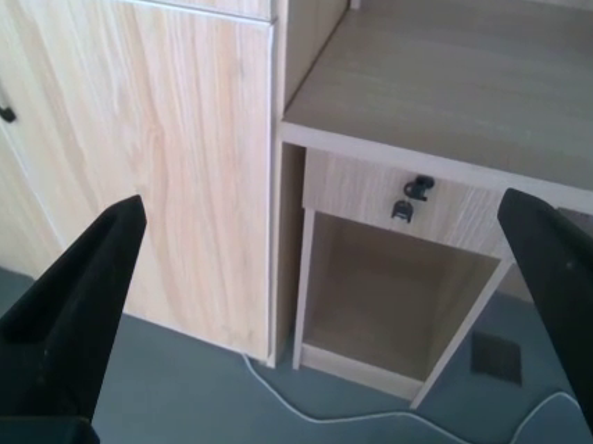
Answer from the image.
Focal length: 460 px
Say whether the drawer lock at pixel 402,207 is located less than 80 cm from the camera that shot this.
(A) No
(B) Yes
B
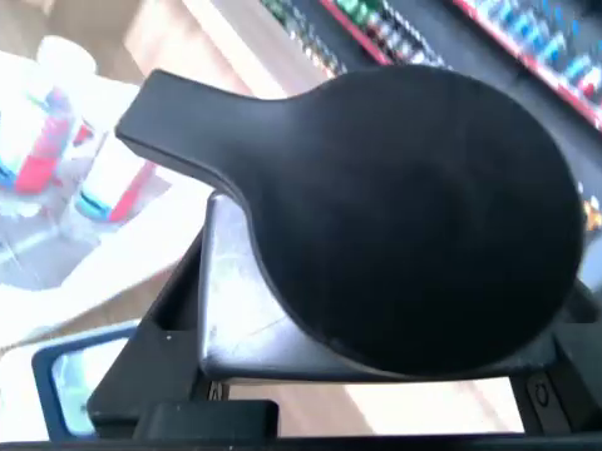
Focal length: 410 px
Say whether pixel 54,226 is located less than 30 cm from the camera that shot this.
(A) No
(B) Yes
A
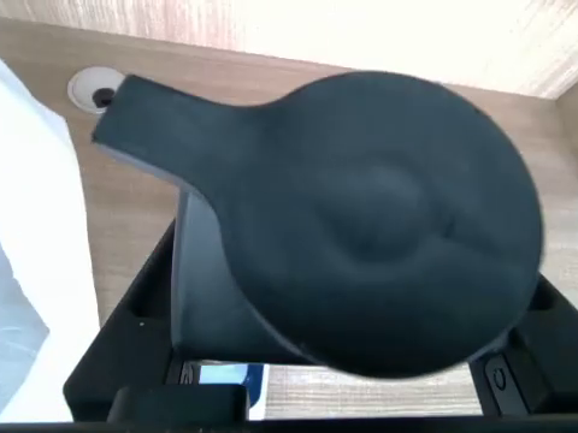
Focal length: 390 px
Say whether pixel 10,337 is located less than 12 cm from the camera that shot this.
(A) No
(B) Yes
A
